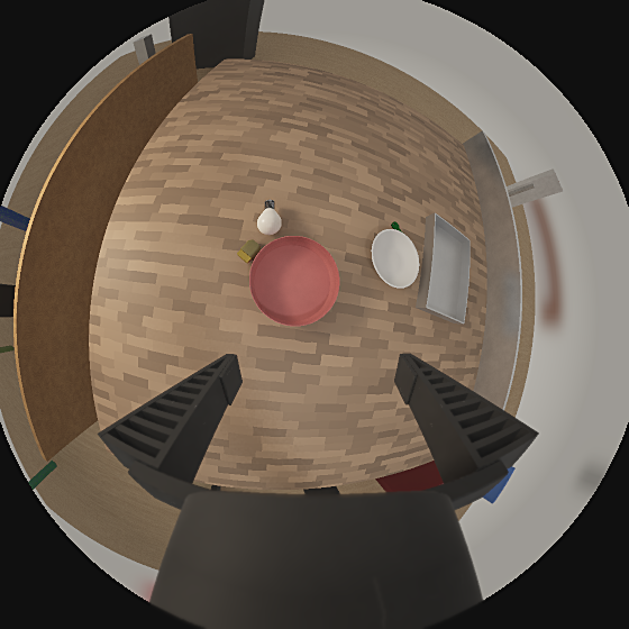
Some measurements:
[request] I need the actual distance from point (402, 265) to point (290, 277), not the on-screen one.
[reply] 22.3 centimeters
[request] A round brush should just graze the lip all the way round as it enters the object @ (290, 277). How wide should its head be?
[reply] 13.1 centimeters
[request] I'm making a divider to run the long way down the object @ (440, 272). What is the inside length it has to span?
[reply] 21.5 centimeters
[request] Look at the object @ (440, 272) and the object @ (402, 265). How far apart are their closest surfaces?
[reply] 2.9 centimeters
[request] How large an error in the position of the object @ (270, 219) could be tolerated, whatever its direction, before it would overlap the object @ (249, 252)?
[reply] 1.7 centimeters
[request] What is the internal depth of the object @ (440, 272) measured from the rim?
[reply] 2.8 centimeters
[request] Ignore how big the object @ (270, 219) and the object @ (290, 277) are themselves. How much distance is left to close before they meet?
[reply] 1.6 centimeters
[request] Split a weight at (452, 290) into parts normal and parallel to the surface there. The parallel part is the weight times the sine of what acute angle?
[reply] 0°
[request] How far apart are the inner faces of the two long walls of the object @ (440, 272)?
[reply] 13.7 centimeters
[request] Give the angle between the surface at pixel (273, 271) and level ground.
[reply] 0°
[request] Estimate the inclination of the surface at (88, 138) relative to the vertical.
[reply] 0°
